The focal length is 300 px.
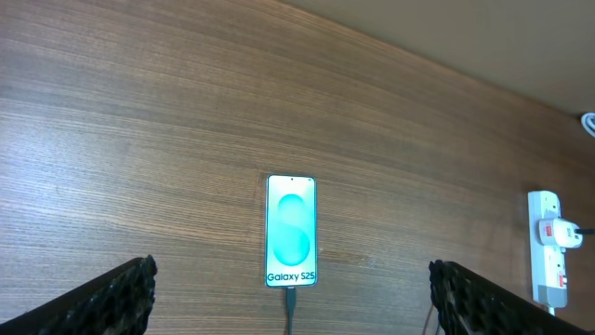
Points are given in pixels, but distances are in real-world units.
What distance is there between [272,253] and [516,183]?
0.50 meters

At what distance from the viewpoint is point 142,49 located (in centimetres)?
39.0

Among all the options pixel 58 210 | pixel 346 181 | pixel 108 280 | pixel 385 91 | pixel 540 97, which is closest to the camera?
pixel 108 280

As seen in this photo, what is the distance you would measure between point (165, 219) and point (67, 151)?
132mm

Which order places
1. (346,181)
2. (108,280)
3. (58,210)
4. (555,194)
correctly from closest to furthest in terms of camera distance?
(108,280)
(58,210)
(346,181)
(555,194)

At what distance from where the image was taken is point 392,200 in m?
0.47

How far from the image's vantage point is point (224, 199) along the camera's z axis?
38.7 centimetres

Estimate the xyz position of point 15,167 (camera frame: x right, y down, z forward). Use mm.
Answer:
(-304, -1, 320)

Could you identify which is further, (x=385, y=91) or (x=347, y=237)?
(x=385, y=91)

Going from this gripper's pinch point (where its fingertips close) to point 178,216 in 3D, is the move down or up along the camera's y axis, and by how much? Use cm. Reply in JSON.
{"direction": "down", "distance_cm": 2.4}

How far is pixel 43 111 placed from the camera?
339 mm

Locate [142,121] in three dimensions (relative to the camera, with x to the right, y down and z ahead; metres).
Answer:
(-0.193, -0.058, 0.373)

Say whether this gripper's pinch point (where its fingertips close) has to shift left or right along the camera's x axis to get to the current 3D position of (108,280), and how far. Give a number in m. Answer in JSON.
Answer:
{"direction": "left", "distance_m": 0.047}

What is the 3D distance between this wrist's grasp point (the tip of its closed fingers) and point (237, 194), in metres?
0.31

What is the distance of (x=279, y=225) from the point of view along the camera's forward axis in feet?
1.31

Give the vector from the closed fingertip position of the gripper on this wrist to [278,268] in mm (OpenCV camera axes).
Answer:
(-24, 95, 293)

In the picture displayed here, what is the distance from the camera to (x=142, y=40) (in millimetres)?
393

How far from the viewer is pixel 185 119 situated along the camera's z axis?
1.283 feet

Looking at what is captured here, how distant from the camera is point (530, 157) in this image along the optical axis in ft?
1.99

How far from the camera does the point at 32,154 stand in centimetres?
32.8

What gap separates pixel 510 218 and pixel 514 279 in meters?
0.11

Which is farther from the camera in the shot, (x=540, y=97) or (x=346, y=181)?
(x=540, y=97)

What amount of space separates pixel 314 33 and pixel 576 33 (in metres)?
0.41

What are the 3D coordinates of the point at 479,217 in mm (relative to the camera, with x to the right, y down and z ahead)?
(319, 86, 527)

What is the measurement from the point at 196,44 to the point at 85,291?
411mm

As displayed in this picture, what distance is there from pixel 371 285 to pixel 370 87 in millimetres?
310

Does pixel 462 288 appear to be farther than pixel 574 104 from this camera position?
No
